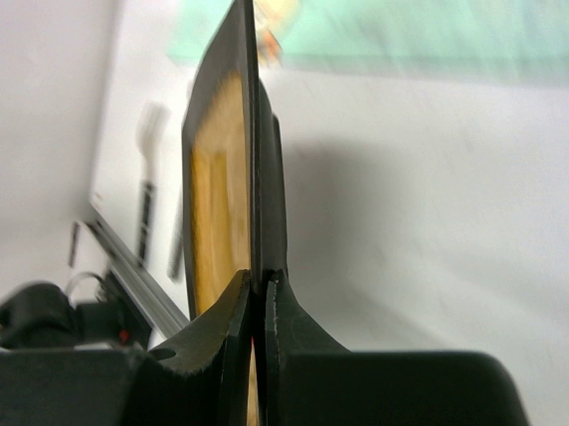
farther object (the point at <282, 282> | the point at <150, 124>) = point at <150, 124>
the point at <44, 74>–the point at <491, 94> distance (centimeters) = 69
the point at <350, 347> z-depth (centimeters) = 27
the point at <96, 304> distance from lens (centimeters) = 52
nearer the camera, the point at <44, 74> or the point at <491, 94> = point at <491, 94>
